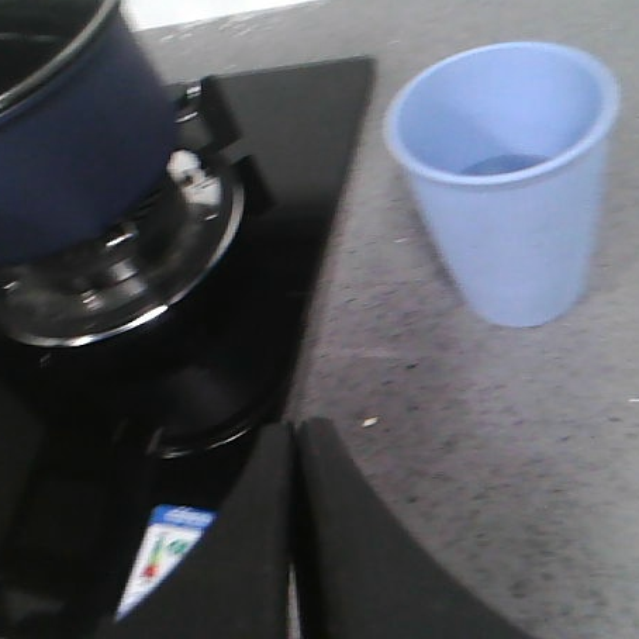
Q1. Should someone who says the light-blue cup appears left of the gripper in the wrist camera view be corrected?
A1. yes

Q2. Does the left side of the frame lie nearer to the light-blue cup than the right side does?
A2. no

